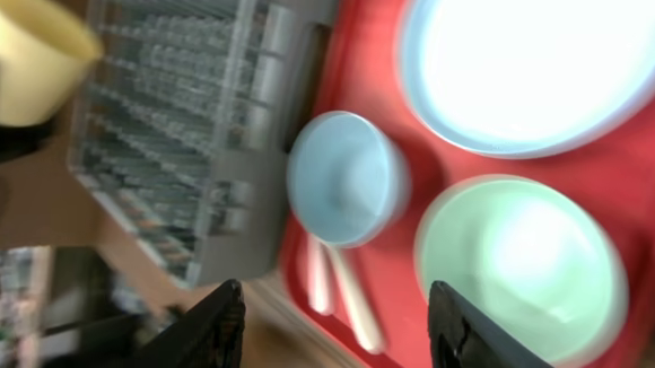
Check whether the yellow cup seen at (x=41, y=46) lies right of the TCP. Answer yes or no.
No

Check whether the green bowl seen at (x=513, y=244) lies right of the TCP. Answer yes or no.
Yes

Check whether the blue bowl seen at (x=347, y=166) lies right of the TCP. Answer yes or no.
Yes

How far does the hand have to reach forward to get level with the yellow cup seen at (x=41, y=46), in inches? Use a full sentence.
Measured along the approach axis, the fingertips are short of the yellow cup seen at (x=41, y=46) by 7.9 in.

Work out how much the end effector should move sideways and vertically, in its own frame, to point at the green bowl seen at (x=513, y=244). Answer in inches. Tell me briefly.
It's 5.2 in right and 3.8 in down.

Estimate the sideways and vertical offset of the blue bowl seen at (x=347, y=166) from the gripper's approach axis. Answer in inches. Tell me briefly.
Go 0.4 in right and 3.4 in down.

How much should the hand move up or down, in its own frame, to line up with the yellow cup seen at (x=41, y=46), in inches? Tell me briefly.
The gripper should go 1.5 in up.

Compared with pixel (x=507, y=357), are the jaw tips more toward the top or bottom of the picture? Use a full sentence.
The jaw tips are closer to the top edge than pixel (x=507, y=357).

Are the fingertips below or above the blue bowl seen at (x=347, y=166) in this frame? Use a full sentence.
In the frame, the fingertips are below the blue bowl seen at (x=347, y=166).

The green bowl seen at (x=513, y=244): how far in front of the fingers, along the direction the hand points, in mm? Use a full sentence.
Moving straight along its axis, the tool tip reaches the level of the green bowl seen at (x=513, y=244) after 151 mm.

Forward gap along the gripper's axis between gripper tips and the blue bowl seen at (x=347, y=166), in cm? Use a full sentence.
The approach-axis offset between the TCP and the blue bowl seen at (x=347, y=166) is 26.8 cm.

